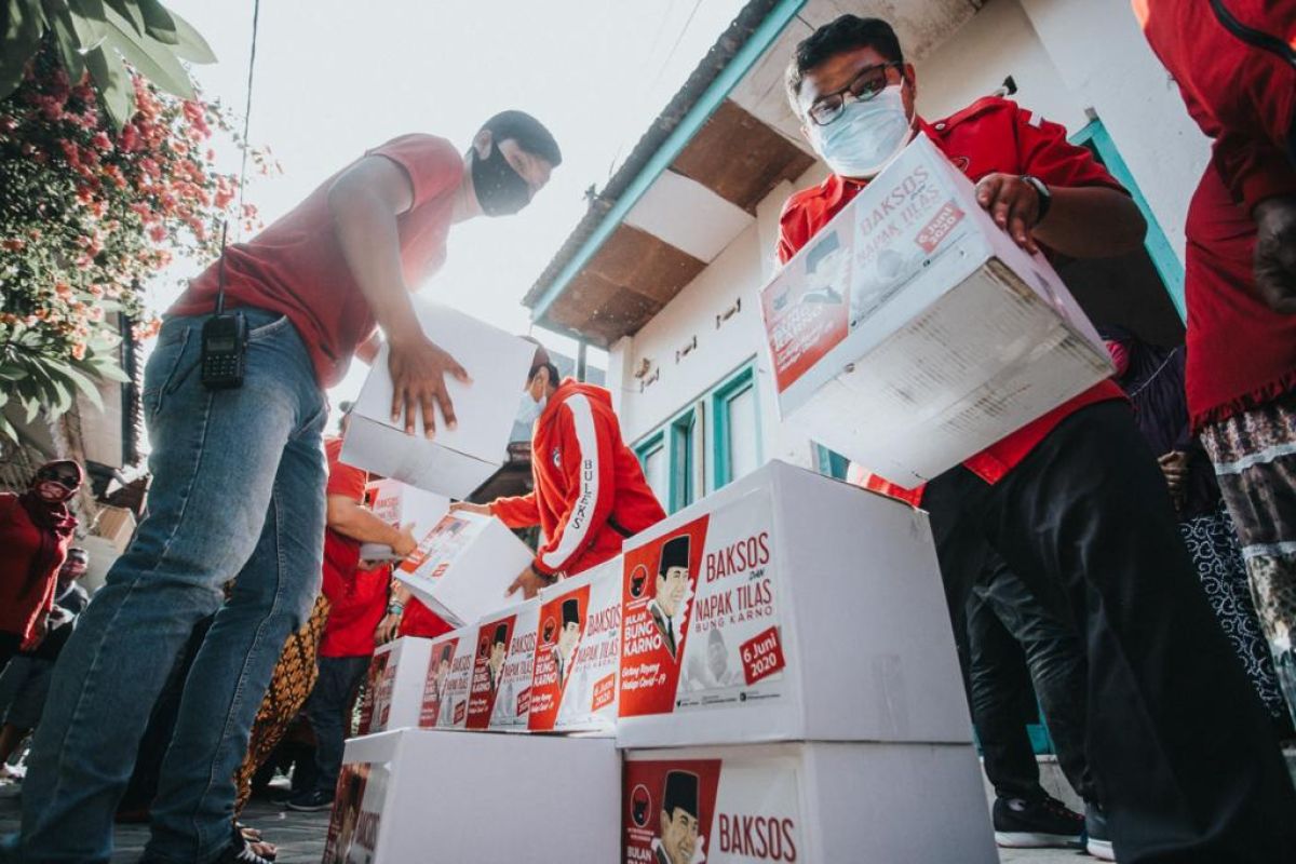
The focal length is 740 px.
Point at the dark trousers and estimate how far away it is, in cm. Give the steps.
Location: (1009, 690)
Edge pixels: (998, 556), (1042, 792)
Span in pixels = √((1042 − 998)² + (792 − 556)²) = 240 px
Real span ≈ 46.5 cm
Depth = focal length × real span / span in pixels = 740 × 46.5 / 240 = 143.4 cm
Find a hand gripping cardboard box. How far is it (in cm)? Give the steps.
Location: (921, 326)
Edge pixels: (760, 298), (1108, 358)
Span in pixels = √((1108 − 760)² + (358 − 298)²) = 353 px
Real span ≈ 39.6 cm
Depth = focal length × real span / span in pixels = 740 × 39.6 / 353 = 83.0 cm
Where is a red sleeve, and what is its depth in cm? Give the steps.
Location: (581, 482)
Edge pixels: (565, 569), (589, 400)
Span in pixels = √((589 − 565)² + (569 − 400)²) = 171 px
Real span ≈ 44.0 cm
Depth = focal length × real span / span in pixels = 740 × 44.0 / 171 = 190.4 cm
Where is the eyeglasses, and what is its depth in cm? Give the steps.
Location: (854, 90)
Edge pixels: (810, 119), (902, 64)
Span in pixels = √((902 − 810)² + (119 − 64)²) = 107 px
Real span ≈ 16.1 cm
Depth = focal length × real span / span in pixels = 740 × 16.1 / 107 = 111.3 cm
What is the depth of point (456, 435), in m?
1.375
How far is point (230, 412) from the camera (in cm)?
99.6
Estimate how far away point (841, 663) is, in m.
0.843
